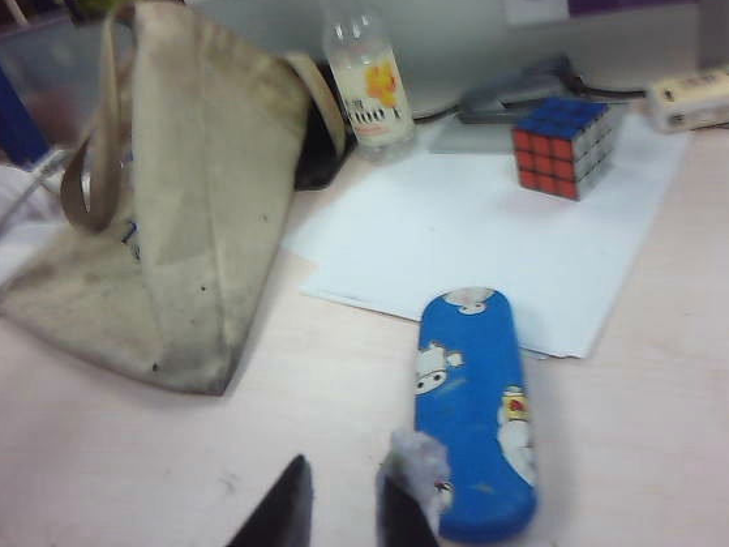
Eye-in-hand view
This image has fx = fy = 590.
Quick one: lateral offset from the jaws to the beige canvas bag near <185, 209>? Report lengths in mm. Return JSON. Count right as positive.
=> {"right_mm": -171}
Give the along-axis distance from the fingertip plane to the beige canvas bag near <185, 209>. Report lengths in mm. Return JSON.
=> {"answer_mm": 351}
